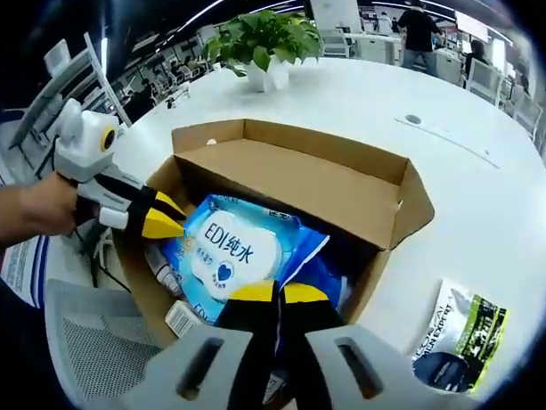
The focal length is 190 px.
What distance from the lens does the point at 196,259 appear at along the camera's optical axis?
0.555ft

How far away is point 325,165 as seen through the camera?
0.798ft

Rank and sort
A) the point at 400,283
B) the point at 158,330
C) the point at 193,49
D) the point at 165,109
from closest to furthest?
1. the point at 158,330
2. the point at 400,283
3. the point at 165,109
4. the point at 193,49

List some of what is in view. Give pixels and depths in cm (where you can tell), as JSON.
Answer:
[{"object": "white bench", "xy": [490, 201]}, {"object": "potted green plant", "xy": [262, 40], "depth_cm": 37.5}]

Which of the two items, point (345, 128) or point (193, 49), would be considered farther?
point (193, 49)

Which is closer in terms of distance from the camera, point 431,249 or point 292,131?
point 431,249

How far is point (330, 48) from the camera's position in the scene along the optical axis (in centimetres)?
219.5

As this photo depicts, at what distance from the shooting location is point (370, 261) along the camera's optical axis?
0.366 feet

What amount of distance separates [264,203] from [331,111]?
0.333 metres

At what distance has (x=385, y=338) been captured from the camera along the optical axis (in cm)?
12.7

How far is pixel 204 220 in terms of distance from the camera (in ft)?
0.635

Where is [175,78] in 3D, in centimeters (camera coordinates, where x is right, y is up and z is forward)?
(-330.3, 415.1, 457.3)

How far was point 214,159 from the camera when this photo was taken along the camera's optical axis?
0.231 meters

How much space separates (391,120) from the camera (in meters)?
0.315

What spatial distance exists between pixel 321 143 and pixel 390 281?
0.680ft

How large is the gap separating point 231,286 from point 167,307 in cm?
9.9

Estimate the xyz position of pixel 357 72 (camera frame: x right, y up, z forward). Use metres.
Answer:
(0.323, 0.504, 0.532)

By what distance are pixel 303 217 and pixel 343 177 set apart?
0.331 ft
